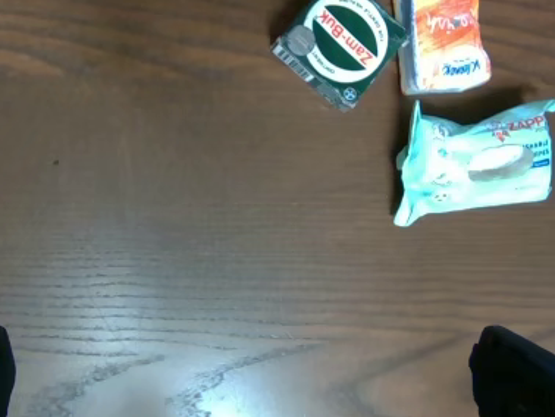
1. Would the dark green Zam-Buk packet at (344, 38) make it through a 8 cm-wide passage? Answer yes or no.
Yes
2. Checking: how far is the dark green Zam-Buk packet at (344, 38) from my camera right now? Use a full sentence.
Seen from the camera, the dark green Zam-Buk packet at (344, 38) lies at a depth of 29.7 cm.
